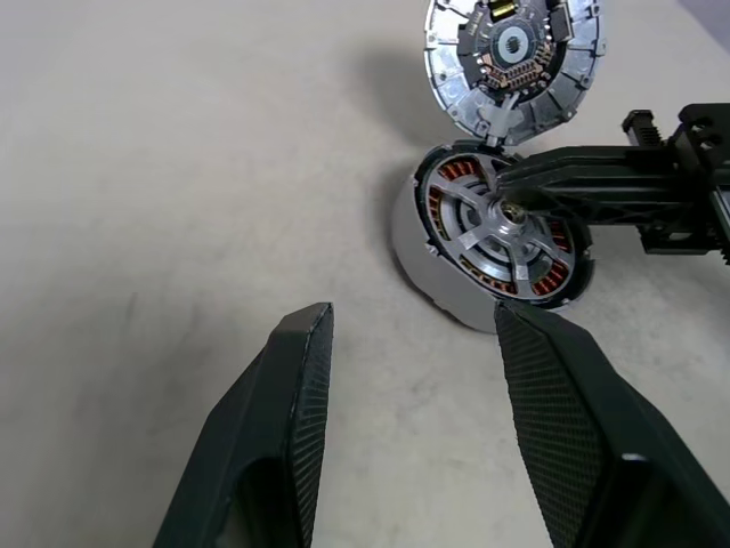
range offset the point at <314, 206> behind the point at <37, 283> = 52 millimeters
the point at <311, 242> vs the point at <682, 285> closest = The point at <311, 242>
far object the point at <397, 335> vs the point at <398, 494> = The point at <397, 335>
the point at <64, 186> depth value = 163 millimeters
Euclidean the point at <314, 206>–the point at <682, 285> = 211 millimeters
